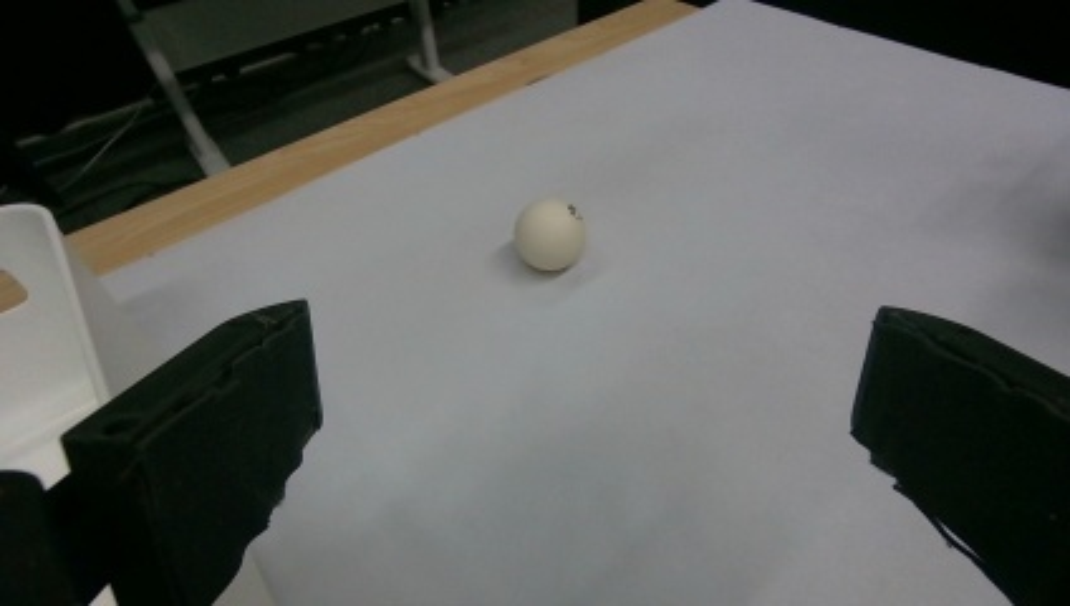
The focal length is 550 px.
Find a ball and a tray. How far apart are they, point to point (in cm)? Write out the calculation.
Ball: pixel (551, 233), depth ≈ 29.2 cm
Tray: pixel (36, 332), depth ≈ 24.7 cm
Offset in the image plane ≈ 24.0 cm
Depth offset = 29.2 − 24.7 = 4.5 cm
Distance = √(offset in the image plane² + depth offset²) = √(24.0² + 4.5²) = 24.4 cm
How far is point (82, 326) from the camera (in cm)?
17.3
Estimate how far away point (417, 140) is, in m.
0.42
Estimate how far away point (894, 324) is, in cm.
7.6
